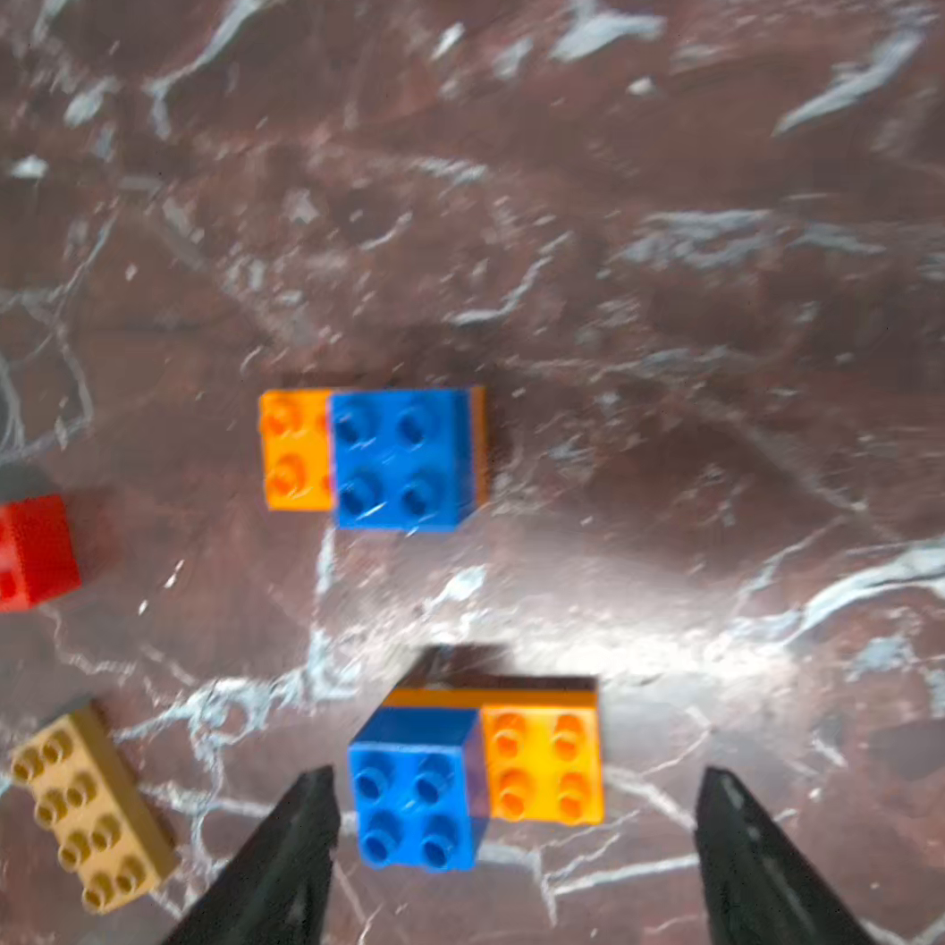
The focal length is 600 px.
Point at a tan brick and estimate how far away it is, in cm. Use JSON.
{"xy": [91, 817], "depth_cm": 21.0}
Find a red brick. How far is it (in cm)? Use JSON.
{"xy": [2, 553], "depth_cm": 19.1}
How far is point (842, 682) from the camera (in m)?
0.159
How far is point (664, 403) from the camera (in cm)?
15.9
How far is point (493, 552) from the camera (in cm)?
17.6
